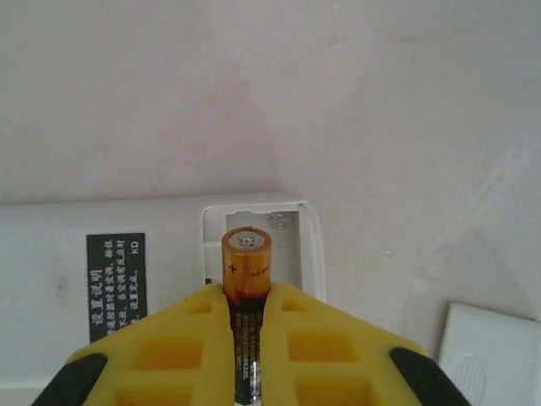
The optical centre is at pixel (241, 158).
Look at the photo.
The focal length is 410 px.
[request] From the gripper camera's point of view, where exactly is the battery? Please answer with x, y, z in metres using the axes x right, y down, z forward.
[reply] (0.001, 0.021, 0.081)
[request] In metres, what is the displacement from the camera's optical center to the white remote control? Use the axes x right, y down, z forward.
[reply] (-0.070, 0.039, 0.118)
